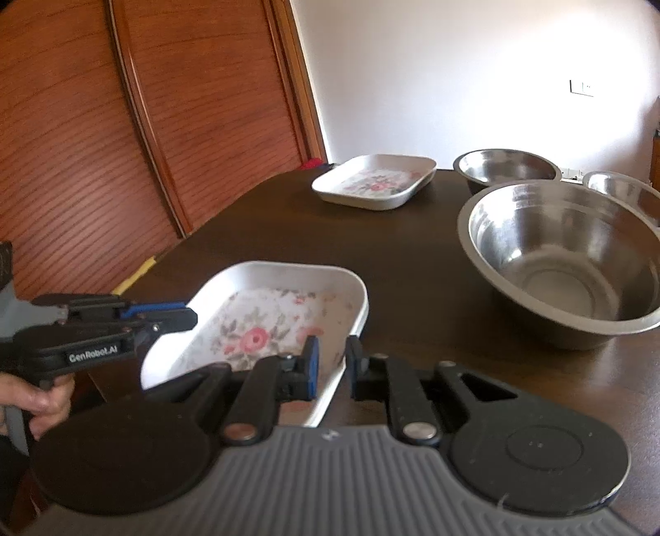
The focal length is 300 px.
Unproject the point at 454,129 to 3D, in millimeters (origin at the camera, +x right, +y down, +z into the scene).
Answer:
(858, -1007, 1883)

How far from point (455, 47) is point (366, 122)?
0.93 metres

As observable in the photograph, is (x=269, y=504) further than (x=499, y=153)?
No

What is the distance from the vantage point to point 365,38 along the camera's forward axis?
171.7cm

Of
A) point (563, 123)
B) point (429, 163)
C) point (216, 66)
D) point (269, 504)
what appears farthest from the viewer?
point (563, 123)

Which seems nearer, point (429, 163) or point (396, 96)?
point (429, 163)

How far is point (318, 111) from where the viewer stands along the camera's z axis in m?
2.26

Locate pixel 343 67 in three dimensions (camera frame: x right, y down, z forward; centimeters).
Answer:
(7.0, -154.3, 193.4)

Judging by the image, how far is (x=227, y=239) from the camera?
0.41 m

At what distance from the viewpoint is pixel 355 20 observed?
1.64 meters

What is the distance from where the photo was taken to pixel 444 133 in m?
1.94

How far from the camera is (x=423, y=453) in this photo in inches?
1.95

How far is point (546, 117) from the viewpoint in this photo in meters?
1.48

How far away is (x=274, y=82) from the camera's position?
3.838ft

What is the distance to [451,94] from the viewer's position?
5.674 feet

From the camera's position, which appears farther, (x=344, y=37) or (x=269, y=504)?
(x=344, y=37)

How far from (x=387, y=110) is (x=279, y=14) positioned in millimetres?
1190

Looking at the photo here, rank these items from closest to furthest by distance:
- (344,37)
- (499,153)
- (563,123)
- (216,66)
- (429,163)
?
(499,153) → (429,163) → (216,66) → (563,123) → (344,37)

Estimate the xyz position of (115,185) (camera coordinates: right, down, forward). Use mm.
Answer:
(-630, -245, 685)

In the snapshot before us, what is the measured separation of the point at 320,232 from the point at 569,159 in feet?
7.16

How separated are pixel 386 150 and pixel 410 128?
27.8 centimetres

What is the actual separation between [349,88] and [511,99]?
47.36 inches

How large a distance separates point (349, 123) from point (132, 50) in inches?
73.63
